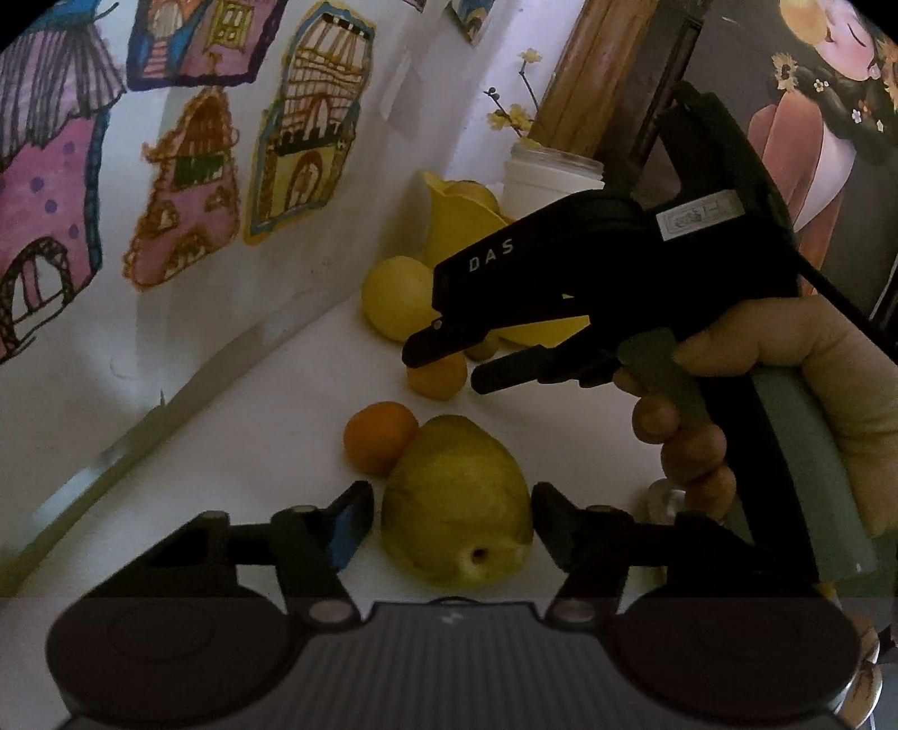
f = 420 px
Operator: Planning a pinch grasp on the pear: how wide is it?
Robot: 55mm.
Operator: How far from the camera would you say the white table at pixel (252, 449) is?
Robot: 161mm.
